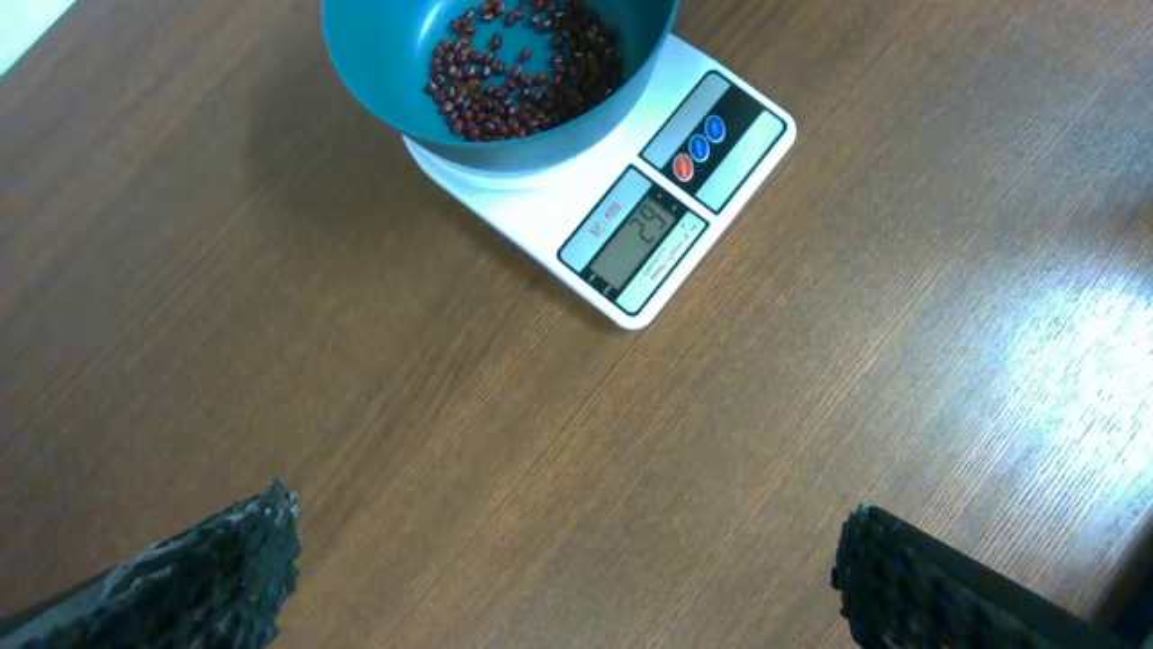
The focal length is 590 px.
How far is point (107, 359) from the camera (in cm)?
36.5
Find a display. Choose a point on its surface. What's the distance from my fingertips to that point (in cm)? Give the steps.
Where the fingertips would meet: pixel (572, 533), depth ≈ 9.5 cm
Display: pixel (651, 222), depth ≈ 32.2 cm
Forward = object depth - fingertip depth = 32.2 - 9.5 = 22.7 cm
Right of the fingertips ≈ 4.1 cm
Down from the fingertips ≈ -9.0 cm
Straight-line distance = √(forward² + right² + down²) = √(22.7² + 4.1² + (-9.0)²) = 24.8 cm
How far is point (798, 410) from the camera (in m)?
0.309
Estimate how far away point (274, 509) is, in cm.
8.9
